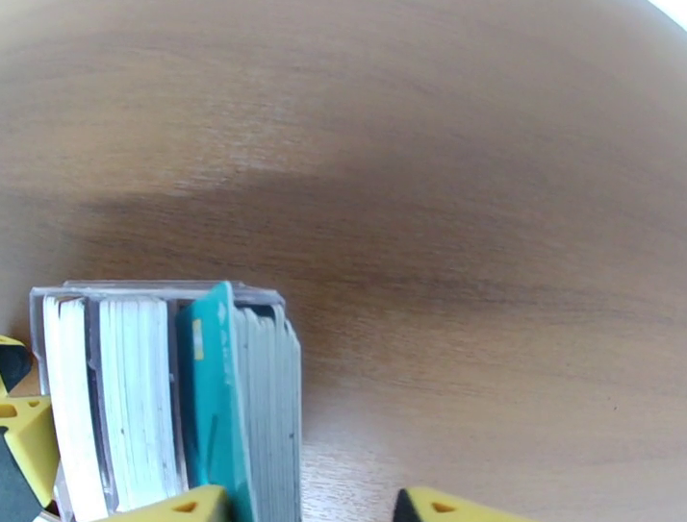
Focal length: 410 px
Is the spot at (620,224) less than 7 centimetres from the camera? (yes/no)
no

Estimate how far from the lens the spot at (607,224) is.
~17.2 centimetres

Relative to the camera, is the spot at (142,142) nearer than the spot at (5,448)? (yes/no)
no

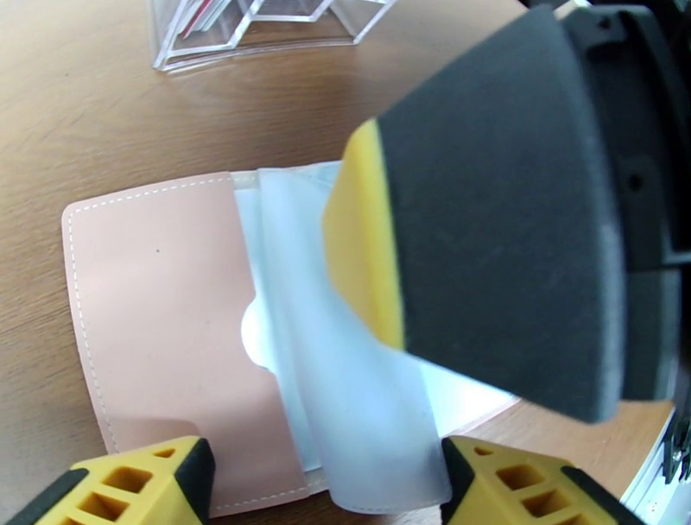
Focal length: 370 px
Is the spot at (188,440) less than 20 centimetres from the camera? (yes/no)
yes

Estimate how far from the lens the spot at (374,94) is.
~14.1 centimetres

Relative to the camera, is the spot at (136,179) nearer than the spot at (164,444)? (yes/no)
no

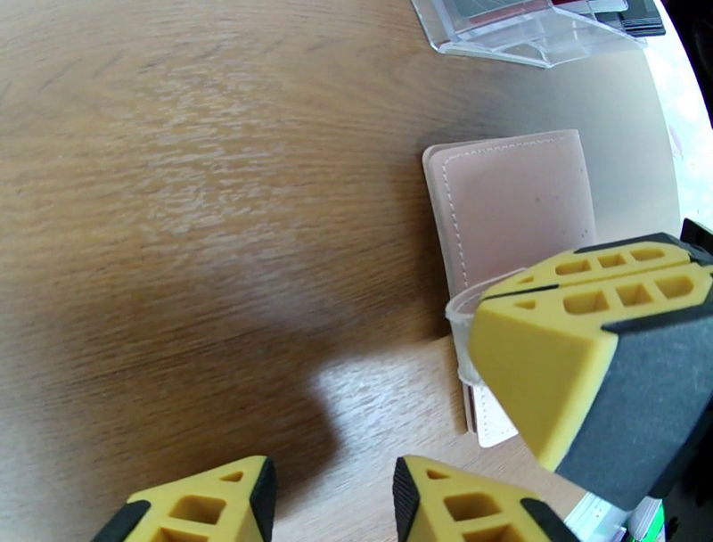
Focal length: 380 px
Is the spot at (113,160) less than 10 centimetres from the camera? (yes/no)
yes

Estimate how far from the lens the spot at (550,401) is.
~6.1 centimetres

Relative to the camera, is the spot at (536,151) nearer than the spot at (542,353)? (yes/no)
no

